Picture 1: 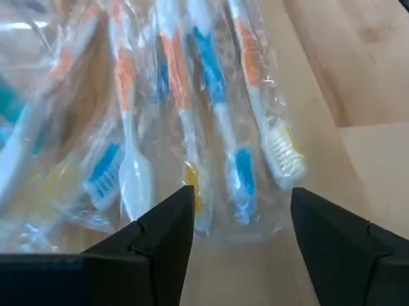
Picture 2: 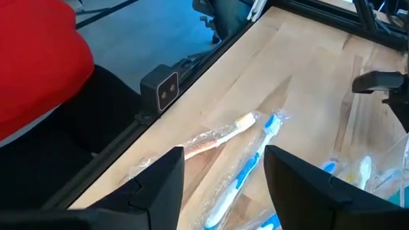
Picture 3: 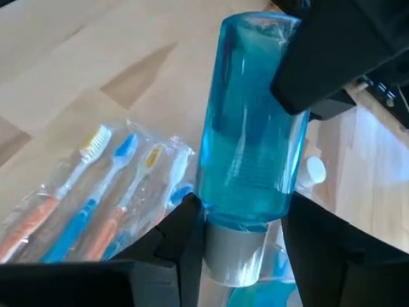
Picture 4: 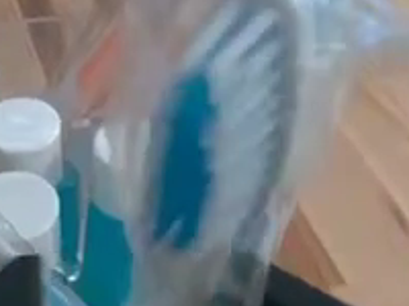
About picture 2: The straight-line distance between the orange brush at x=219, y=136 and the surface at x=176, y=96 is 3 inches.
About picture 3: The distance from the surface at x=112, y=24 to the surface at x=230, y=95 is 10 inches.
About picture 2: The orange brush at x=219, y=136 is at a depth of 12 inches.
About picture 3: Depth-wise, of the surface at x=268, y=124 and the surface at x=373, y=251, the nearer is the surface at x=373, y=251.
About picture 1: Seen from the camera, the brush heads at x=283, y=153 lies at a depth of 6 inches.
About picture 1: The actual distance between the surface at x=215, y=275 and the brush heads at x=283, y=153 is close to 3 inches.
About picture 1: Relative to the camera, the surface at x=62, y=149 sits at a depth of 6 inches.
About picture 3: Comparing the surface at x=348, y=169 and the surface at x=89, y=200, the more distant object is the surface at x=348, y=169.
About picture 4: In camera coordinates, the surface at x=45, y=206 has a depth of 6 inches.
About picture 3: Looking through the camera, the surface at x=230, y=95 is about 3 inches away.
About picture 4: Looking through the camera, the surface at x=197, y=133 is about 3 inches away.
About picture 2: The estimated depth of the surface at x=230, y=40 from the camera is 19 inches.
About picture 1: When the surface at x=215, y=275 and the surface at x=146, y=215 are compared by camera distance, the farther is the surface at x=215, y=275.
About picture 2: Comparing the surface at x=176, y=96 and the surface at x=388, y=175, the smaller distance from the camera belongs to the surface at x=388, y=175.
